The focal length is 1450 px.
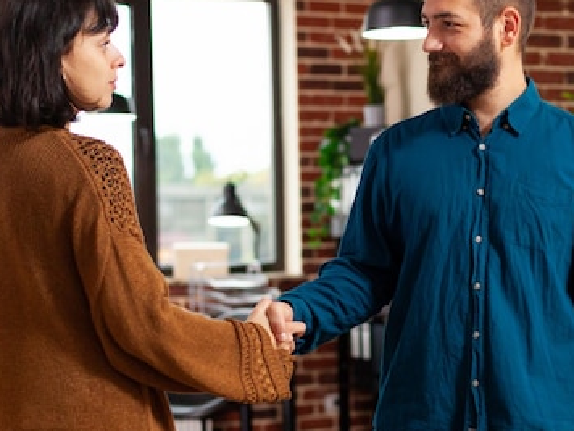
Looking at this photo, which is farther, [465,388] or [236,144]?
[236,144]

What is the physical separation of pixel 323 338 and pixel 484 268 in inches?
15.5

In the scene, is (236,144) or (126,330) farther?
(236,144)

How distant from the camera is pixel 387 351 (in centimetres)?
279

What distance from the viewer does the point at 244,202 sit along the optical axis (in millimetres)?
7367

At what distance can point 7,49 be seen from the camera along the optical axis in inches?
93.9

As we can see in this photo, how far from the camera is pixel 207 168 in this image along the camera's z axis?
23.9ft

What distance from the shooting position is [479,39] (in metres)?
2.78

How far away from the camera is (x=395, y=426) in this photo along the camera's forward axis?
270 centimetres

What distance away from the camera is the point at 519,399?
261 centimetres

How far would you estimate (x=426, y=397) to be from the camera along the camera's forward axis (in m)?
2.67

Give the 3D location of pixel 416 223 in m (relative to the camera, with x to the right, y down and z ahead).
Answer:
(0.25, 0.02, 2.75)

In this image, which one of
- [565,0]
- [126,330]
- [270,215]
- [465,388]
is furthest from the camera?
[270,215]

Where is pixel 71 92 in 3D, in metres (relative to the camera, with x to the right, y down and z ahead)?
(-0.35, -0.20, 2.40)

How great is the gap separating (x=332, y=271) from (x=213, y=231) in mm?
4389

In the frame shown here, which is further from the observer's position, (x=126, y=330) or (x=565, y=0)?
(x=565, y=0)

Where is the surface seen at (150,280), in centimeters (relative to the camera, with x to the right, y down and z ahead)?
(-22, 10, 231)

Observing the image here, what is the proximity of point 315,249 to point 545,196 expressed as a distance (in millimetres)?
4595

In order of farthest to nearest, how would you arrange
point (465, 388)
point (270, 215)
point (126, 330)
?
point (270, 215) → point (465, 388) → point (126, 330)

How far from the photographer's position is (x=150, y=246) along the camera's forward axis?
7054 millimetres

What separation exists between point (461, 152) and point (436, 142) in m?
0.06

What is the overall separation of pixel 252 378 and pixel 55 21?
68cm

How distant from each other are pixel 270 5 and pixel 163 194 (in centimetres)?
111
